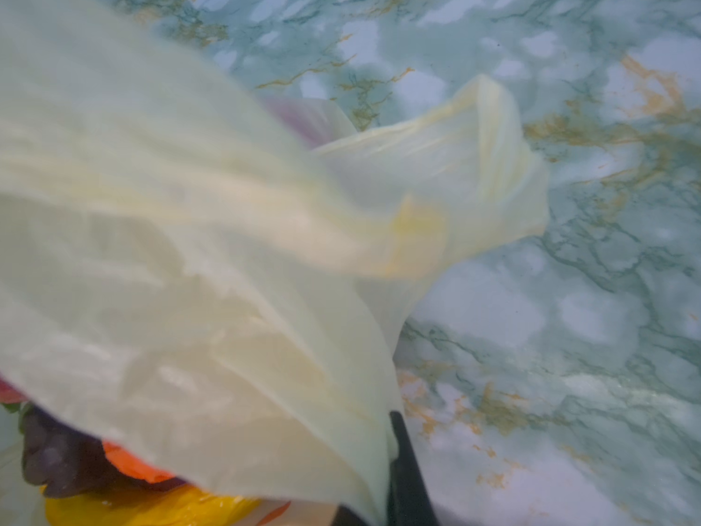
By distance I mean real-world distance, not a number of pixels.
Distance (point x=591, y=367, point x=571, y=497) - 5 cm
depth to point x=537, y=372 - 14 cm
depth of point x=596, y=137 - 14 cm
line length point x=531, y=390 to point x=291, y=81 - 22 cm
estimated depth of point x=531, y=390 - 14 cm
